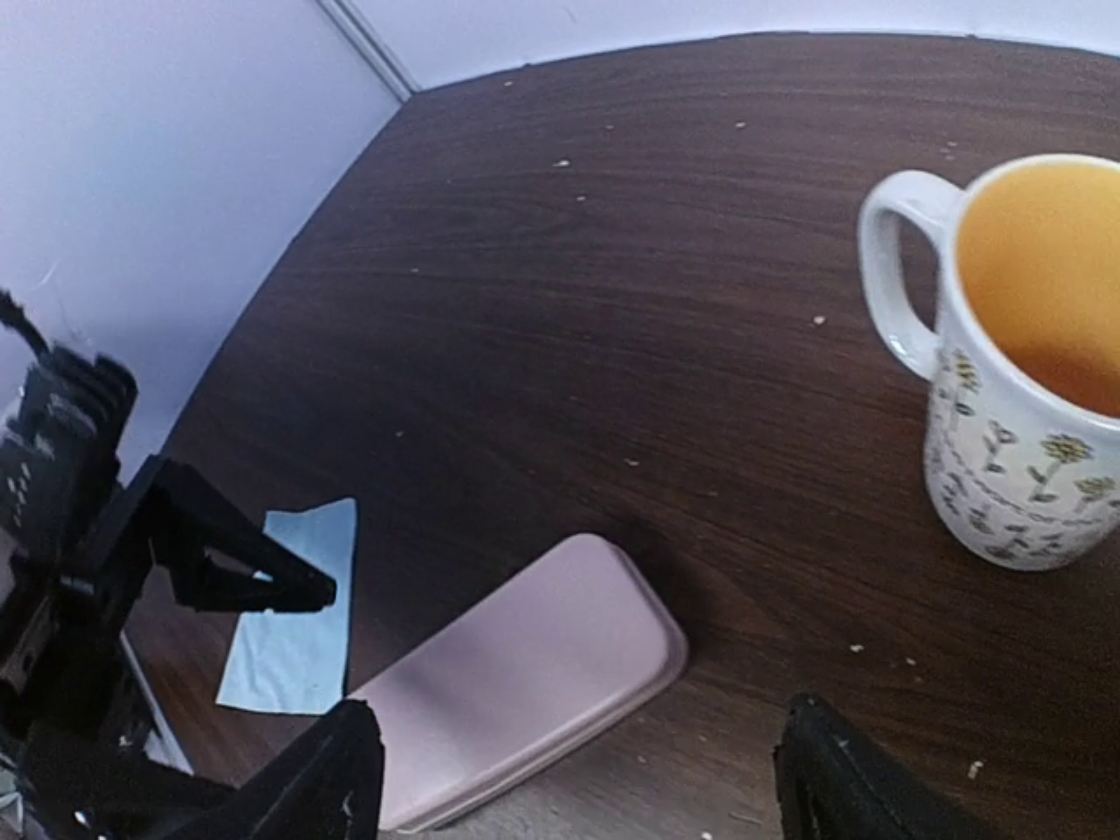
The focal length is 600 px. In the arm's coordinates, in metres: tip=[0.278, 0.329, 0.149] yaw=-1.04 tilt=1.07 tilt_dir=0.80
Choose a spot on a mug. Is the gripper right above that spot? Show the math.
Mug: pixel (1052, 240)
Going straight down, the gripper lands at: (741, 743)
Offset right in the picture ~ 0.140 m
Offset up in the picture ~ 0.109 m
Picture right, in the arm's axes = (cos(yaw), sin(yaw)) = (cos(-1.04), sin(-1.04)) = (0.506, -0.862)
Picture up, in the arm's axes = (-sin(yaw), cos(yaw)) = (0.862, 0.506)
Move = offset right * picture right + offset up * picture up = 0.140 * (0.506, -0.862) + 0.109 * (0.862, 0.506) = (0.165, -0.066) m
Goal = tip + move = (0.278, 0.329) + (0.165, -0.066) = (0.443, 0.263) m
Length of the move = sqrt(0.165**2 + (-0.066)**2) = 0.178 m
Lined up (within 0.02 m)? 0.178 >= 0.02, so no
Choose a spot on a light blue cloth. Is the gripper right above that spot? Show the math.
Light blue cloth: pixel (286, 665)
Going straight down, the gripper lands at: (741, 743)
Offset right in the picture ~ -0.261 m
Offset up in the picture ~ 0.044 m
Picture right, in the arm's axes = (cos(yaw), sin(yaw)) = (cos(-1.04), sin(-1.04)) = (0.506, -0.862)
Picture up, in the arm's axes = (-sin(yaw), cos(yaw)) = (0.862, 0.506)
Move = offset right * picture right + offset up * picture up = -0.261 * (0.506, -0.862) + 0.044 * (0.862, 0.506) = (-0.094, 0.247) m
Goal = tip + move = (0.278, 0.329) + (-0.094, 0.247) = (0.184, 0.576) m
Length of the move = sqrt((-0.094)**2 + 0.247**2) = 0.264 m
Lined up (within 0.02 m)? 0.264 >= 0.02, so no
